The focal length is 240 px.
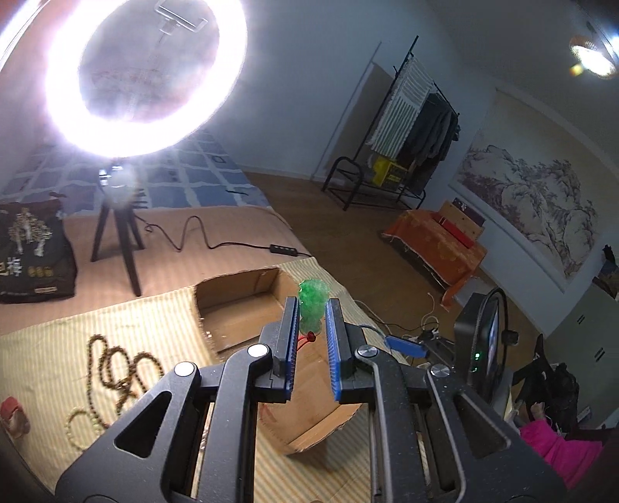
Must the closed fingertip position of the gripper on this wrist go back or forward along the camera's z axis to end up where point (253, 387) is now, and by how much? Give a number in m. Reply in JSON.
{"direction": "back", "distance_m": 0.065}

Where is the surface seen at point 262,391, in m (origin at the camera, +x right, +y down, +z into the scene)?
(-0.015, 0.048, 0.066)

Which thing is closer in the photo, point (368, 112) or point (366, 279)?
point (366, 279)

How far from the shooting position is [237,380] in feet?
0.207

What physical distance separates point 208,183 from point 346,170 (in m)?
1.694

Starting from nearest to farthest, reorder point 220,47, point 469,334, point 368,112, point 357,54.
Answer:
point 469,334
point 220,47
point 357,54
point 368,112

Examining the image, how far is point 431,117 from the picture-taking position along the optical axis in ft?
5.882

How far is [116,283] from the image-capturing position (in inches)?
11.76

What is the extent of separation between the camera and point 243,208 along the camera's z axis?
65.4 cm

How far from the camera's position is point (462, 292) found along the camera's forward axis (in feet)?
5.246

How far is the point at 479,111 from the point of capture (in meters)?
2.202

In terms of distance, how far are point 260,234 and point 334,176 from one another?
1.856 m

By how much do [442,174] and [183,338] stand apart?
11.235ft

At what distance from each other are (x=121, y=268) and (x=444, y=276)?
1679 millimetres

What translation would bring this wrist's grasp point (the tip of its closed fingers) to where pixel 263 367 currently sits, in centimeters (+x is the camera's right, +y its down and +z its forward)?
(-1.6, 0.8, -5.7)

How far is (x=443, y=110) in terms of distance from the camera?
69.10 inches

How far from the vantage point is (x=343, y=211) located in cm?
189.7

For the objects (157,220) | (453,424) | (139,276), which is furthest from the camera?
(157,220)

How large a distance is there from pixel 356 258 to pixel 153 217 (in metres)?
1.138

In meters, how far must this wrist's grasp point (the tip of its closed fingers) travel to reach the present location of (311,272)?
0.405

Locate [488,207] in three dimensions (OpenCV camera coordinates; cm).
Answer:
(228.3, -47.3, 240.0)

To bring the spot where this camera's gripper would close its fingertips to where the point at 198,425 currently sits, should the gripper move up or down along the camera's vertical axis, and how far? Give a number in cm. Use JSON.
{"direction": "down", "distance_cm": 2.3}

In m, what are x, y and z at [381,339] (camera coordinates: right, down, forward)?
(0.151, 0.201, 0.460)

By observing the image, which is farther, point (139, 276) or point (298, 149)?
point (298, 149)

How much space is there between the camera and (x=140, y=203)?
1.618 ft

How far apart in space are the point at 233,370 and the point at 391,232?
5.745 ft
